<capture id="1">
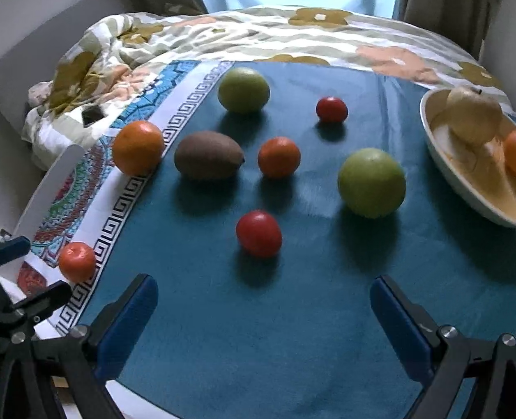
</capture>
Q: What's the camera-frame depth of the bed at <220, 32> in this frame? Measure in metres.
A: 0.840
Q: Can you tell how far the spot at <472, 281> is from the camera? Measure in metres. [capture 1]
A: 0.145
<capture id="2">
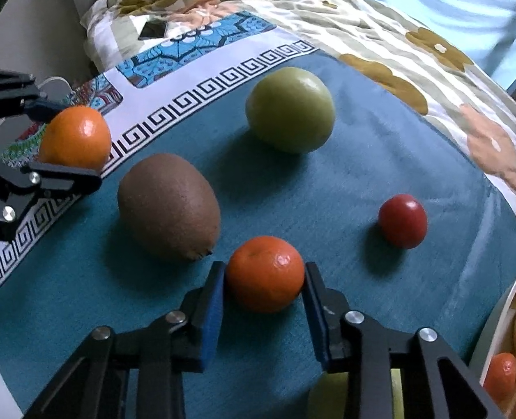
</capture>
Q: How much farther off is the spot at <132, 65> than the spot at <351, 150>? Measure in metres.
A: 0.036
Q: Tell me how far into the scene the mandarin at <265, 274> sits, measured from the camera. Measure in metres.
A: 0.100
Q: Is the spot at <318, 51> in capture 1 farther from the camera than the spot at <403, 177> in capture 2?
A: Yes
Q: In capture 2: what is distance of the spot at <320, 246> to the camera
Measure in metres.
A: 0.141
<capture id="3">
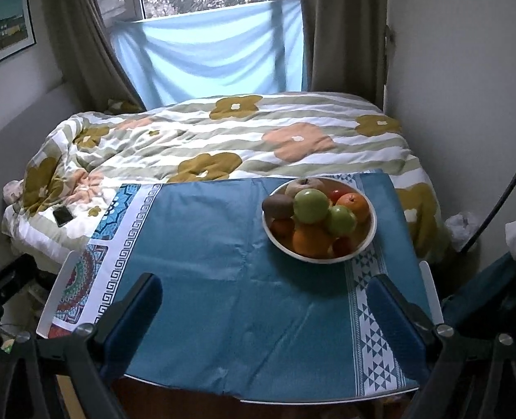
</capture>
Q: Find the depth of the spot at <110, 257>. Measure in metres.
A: 0.438
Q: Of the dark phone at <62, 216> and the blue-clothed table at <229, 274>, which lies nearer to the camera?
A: blue-clothed table
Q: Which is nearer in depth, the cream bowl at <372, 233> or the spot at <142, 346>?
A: spot at <142, 346>
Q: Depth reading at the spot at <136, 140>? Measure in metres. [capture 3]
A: 1.133
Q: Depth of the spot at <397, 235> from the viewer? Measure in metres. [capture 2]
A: 0.129
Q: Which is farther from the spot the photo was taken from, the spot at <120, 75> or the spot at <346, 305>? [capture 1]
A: spot at <120, 75>
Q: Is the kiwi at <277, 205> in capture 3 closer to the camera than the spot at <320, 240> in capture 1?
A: No
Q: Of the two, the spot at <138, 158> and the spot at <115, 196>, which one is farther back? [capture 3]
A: spot at <138, 158>
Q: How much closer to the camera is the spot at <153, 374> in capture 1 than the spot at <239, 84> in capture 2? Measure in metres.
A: 0.052
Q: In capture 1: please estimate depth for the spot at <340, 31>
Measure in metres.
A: 0.765
